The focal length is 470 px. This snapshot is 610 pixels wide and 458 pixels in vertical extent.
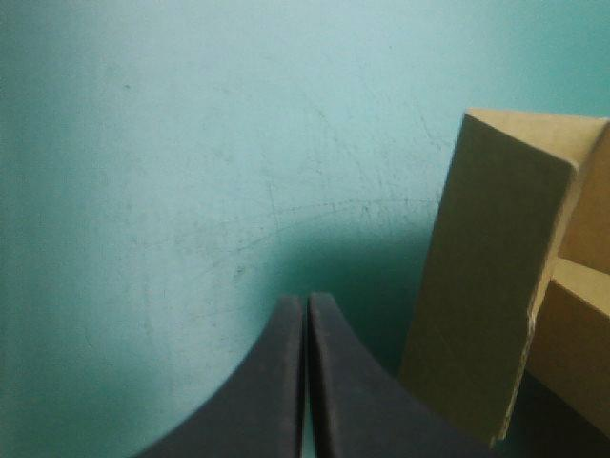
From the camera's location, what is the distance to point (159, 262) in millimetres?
289

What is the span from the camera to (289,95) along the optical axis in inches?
14.53

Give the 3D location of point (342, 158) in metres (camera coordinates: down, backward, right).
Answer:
(-0.037, -0.369, 0.032)

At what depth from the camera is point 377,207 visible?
0.367 meters

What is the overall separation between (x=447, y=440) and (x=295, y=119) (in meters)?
0.319

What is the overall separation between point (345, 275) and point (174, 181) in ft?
0.441

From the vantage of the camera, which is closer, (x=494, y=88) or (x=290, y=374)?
(x=290, y=374)

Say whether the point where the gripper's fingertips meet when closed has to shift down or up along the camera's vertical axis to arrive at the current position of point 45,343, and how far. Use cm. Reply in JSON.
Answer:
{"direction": "down", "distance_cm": 4.2}

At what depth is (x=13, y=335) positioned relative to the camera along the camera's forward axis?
24.9 centimetres

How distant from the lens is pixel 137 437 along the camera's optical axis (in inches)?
10.06

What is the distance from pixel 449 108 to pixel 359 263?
18.5 cm

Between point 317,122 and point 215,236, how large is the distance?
0.415ft

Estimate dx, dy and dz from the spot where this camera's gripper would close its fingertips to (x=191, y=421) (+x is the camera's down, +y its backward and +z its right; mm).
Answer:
(-1, 53, -17)

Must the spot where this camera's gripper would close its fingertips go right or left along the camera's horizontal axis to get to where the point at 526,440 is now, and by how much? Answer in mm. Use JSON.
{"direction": "right", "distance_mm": 163}

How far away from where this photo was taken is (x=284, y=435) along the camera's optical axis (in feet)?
0.206

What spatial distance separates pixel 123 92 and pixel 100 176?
0.063 m

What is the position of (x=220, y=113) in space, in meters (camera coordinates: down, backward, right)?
(-0.067, -0.340, -0.058)

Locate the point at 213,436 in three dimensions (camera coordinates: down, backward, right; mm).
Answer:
(30, -63, -12)

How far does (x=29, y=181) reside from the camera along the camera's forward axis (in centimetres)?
27.6

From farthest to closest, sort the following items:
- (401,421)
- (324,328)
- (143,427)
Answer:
(143,427), (324,328), (401,421)

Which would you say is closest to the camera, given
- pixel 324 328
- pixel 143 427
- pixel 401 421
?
pixel 401 421

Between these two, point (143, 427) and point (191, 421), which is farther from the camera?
point (143, 427)

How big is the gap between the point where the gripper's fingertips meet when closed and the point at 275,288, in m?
0.195

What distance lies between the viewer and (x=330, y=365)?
8.3 cm

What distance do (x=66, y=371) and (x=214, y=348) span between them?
0.261ft

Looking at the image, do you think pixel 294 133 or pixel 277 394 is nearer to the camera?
pixel 277 394

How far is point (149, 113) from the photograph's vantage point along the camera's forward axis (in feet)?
1.046
